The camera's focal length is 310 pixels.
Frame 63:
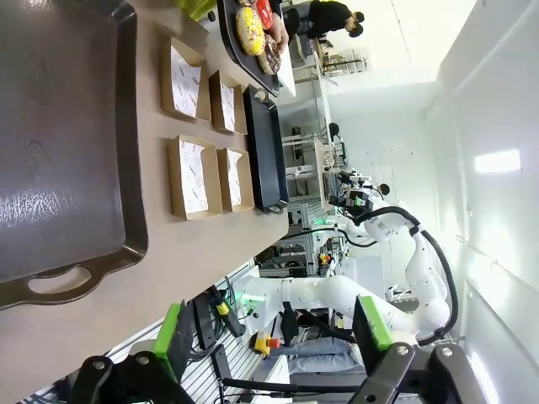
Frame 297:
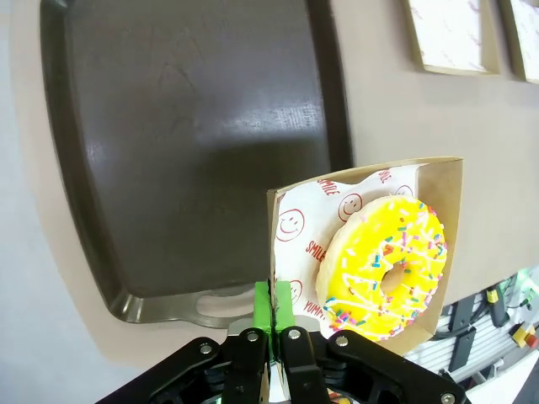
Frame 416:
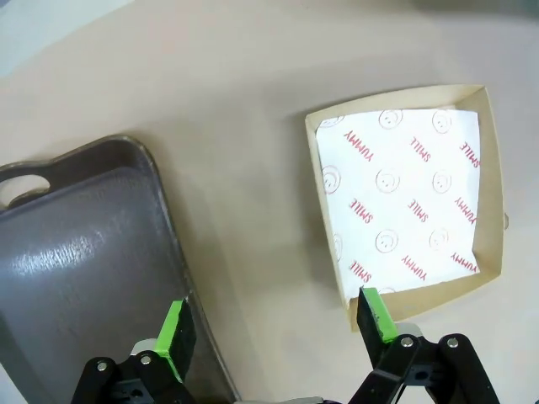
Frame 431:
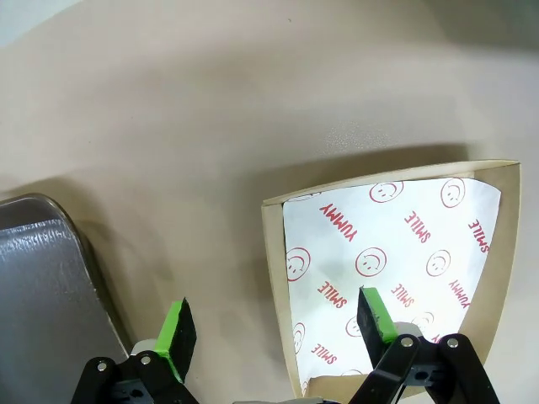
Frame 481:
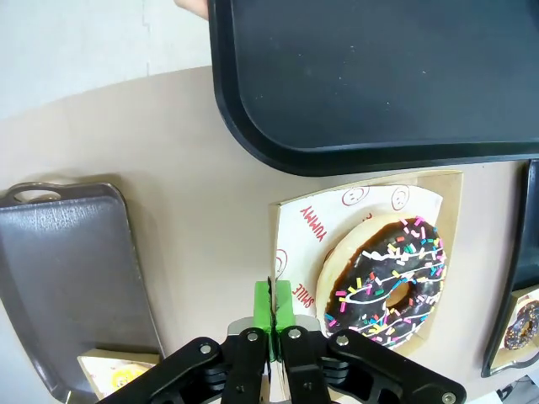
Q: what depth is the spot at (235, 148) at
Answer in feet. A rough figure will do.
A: 1 foot
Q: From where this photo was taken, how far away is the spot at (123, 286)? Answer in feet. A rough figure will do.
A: 1 foot
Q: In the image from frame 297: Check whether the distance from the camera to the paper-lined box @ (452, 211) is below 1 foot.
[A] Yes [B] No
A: A
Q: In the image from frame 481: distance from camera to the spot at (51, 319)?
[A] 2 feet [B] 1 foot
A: B
